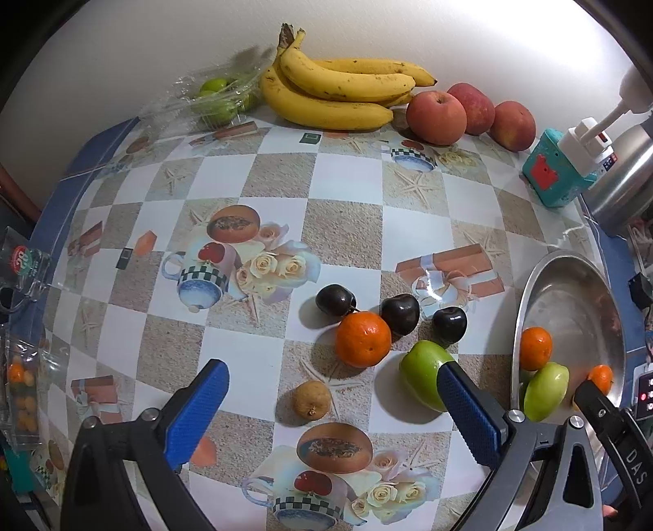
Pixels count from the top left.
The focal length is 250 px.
> Verify: width of the orange seen at <363, 336> > 20 mm? Yes or no?
Yes
